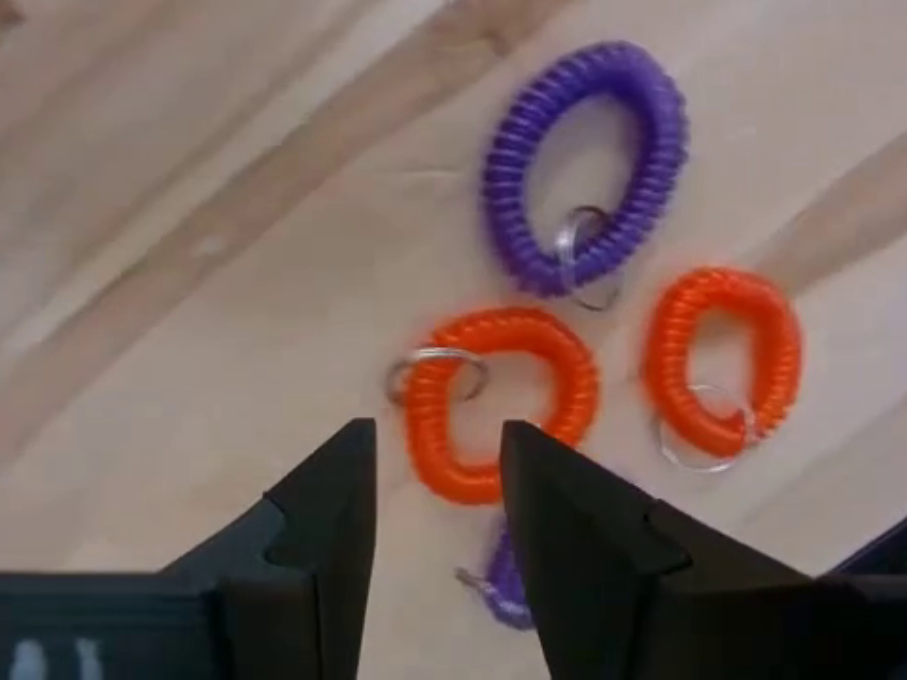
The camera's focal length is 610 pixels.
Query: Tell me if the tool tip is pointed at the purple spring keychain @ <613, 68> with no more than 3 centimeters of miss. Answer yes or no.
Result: no
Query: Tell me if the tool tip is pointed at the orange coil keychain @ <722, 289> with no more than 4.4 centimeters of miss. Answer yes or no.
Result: no
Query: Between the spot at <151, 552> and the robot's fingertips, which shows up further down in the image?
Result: the spot at <151, 552>
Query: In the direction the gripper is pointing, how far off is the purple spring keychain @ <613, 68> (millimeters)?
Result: approx. 53 millimeters
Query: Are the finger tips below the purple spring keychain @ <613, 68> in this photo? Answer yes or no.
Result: yes
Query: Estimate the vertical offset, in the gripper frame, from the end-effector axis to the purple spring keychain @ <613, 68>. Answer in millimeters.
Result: up 67 millimeters
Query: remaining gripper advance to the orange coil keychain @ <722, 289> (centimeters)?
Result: approx. 6.5 centimeters
